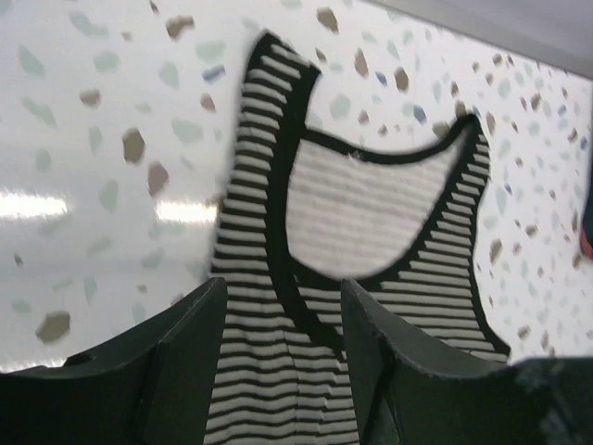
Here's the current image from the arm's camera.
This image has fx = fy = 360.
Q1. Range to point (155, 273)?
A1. I'd estimate 22 cm.

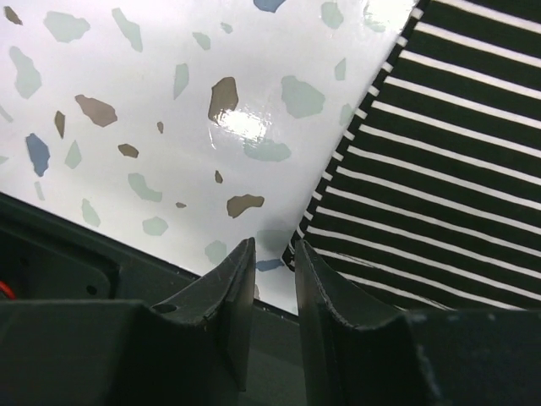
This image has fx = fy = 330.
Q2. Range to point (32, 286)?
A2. I'd estimate 19 cm.

